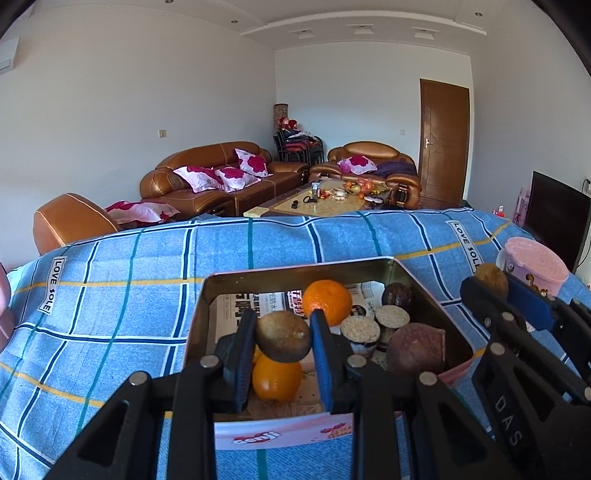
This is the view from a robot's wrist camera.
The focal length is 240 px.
Which is further into the scene, the tin seen at (x=436, y=315) or the big dull purple fruit seen at (x=416, y=348)?
Answer: the tin
Which is further into the scene, the brown fruit seen at (x=284, y=335) or the orange seen at (x=276, y=379)?
Answer: the orange
Which is further into the scene, the spot at (x=423, y=297) or the spot at (x=182, y=168)?
Answer: the spot at (x=182, y=168)
Which is further into the scene, the spot at (x=261, y=173) or the spot at (x=117, y=253)?
Answer: the spot at (x=261, y=173)
Which is further into the scene, the spot at (x=431, y=170) or the spot at (x=180, y=81)?
Answer: the spot at (x=431, y=170)
Please tell me the depth of the spot at (x=115, y=188) as seen from the camera.
Answer: 71 inches
need distance the big dull purple fruit seen at (x=416, y=348) to the brown fruit seen at (x=284, y=335)
Answer: 4 inches
